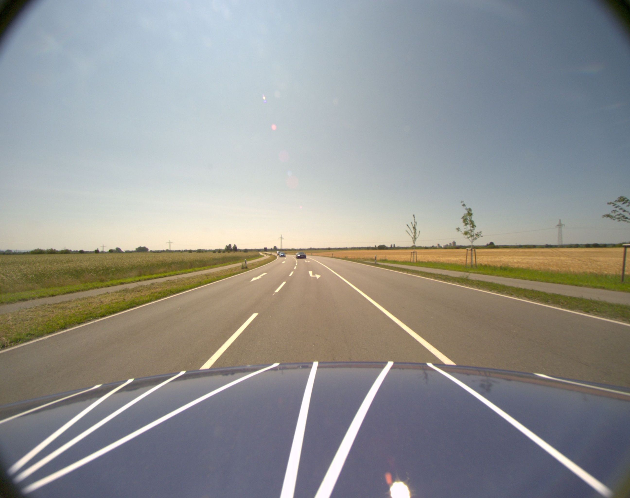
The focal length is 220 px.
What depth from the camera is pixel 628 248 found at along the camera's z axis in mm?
9711

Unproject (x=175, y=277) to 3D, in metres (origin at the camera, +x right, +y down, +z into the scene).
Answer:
(-11.90, 2.18, 18.67)

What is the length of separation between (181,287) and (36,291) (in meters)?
7.57

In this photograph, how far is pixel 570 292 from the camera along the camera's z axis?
898cm

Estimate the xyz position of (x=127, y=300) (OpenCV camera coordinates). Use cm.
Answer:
(-746, 194, 876)

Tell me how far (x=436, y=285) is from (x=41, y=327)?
13118mm

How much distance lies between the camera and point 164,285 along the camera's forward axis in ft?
41.6

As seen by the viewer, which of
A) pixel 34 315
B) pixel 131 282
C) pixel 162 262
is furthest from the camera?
pixel 162 262

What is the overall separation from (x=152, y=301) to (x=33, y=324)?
8.97ft

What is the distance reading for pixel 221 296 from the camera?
8810 millimetres

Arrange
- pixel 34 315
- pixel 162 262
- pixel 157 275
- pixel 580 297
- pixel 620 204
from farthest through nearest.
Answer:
pixel 162 262 > pixel 157 275 > pixel 620 204 > pixel 580 297 > pixel 34 315

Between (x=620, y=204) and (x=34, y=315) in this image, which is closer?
(x=34, y=315)

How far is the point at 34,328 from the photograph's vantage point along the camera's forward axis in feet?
18.1

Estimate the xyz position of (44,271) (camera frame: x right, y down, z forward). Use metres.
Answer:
(-15.93, 1.14, 12.97)

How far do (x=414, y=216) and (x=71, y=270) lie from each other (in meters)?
32.5

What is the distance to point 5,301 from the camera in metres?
9.34

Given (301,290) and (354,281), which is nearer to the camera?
(301,290)

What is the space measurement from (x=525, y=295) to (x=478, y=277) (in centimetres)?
765

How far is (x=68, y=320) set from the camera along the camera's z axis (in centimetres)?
618

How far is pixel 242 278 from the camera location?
15109mm

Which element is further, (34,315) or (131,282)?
(131,282)

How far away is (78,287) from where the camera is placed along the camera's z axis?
1302 cm

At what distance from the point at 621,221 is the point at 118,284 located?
26563 mm
